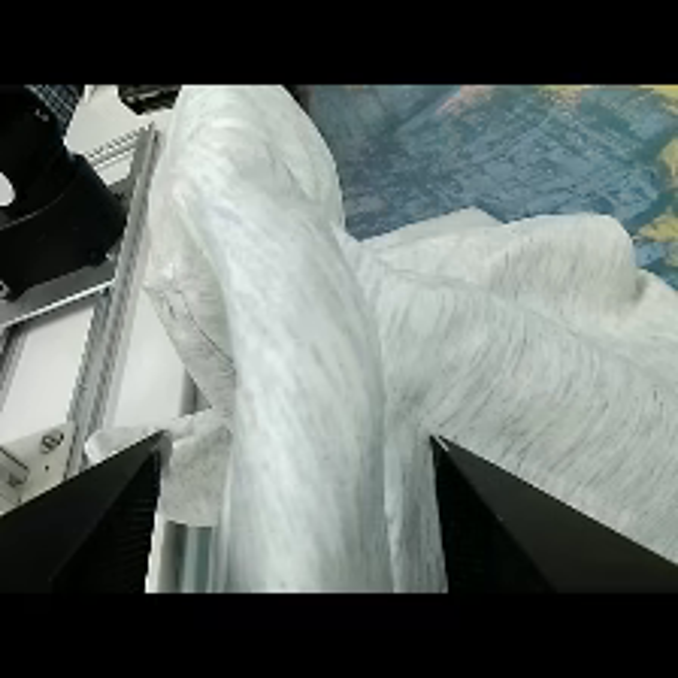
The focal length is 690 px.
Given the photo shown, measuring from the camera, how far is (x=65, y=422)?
56.8cm

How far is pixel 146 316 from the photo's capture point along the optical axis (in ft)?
2.101

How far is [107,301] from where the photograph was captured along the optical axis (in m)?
0.677

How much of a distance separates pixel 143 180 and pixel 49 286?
17.1 cm

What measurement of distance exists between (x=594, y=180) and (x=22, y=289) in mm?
571

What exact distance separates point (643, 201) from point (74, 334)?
501mm

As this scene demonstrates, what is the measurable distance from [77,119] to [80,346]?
1.886 feet

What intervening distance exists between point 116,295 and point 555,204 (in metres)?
0.401

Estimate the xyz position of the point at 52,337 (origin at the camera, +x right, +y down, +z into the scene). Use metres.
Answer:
(-0.242, -0.039, 0.695)

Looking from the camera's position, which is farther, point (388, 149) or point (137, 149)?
point (137, 149)

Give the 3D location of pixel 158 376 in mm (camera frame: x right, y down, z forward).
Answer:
(-112, 1, 574)

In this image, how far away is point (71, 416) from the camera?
58.8 centimetres

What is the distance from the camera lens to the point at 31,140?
0.626 meters

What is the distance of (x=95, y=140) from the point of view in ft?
3.245

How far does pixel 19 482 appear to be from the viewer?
516 millimetres

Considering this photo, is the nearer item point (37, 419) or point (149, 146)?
point (37, 419)

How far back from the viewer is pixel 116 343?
0.633 m

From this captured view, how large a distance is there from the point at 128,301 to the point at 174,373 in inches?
5.53

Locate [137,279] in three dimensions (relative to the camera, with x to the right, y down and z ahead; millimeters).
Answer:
(-155, -95, 687)

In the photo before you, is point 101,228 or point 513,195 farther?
point 101,228

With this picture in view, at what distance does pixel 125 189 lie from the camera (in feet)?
2.633
